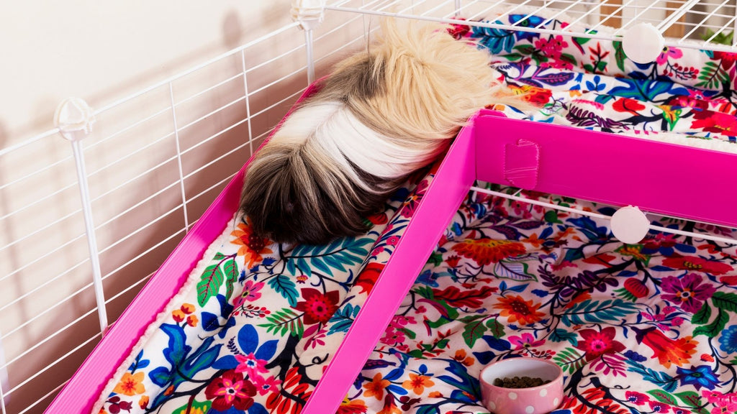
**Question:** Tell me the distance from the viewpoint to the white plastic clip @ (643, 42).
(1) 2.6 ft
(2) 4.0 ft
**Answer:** 2

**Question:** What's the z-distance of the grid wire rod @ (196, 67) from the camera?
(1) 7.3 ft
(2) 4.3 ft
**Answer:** 2

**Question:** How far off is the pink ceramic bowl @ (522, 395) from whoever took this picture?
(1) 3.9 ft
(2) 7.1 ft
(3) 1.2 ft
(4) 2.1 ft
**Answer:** 1

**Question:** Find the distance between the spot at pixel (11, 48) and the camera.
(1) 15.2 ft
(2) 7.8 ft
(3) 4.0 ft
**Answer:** 3

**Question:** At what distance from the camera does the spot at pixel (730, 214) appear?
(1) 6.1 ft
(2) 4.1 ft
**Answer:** 2

